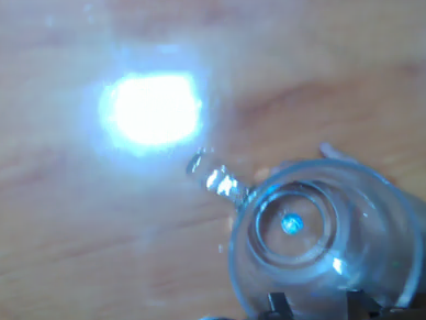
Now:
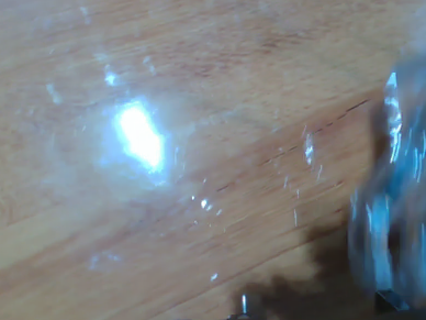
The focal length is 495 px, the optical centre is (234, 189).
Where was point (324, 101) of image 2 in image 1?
[254, 84]
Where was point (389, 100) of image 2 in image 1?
hidden
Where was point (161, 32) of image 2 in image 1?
out of view
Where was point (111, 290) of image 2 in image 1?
[13, 229]
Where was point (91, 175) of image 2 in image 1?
[13, 113]
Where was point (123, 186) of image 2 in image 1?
[42, 130]
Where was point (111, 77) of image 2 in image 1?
[48, 21]
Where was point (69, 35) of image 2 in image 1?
out of view
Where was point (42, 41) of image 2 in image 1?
out of view
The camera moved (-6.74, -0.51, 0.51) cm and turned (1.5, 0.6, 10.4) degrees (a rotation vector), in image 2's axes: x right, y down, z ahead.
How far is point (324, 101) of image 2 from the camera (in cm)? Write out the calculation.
Match in image 1: (254, 84)
Lens distortion: small
With the camera's turn undone = (254, 84) rotated by (-1.5, -0.6, -10.4) degrees = (231, 96)
Parallax in x = 231 - 324 = -93 px
Pixels from centre = 231 - 234 = -3 px
Depth = (focal length * move right - pixels from centre * move ahead) / parallax = (495 * (-6.74) - (-3) * 0.51) / (-93) = (-3336.3 - (-1.53)) / (-93) = -3334.77 / (-93) = 35.9 cm
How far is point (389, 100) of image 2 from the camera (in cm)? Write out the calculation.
Match in image 1: hidden, so can't triangulate
Depth ≈ 36.0 cm
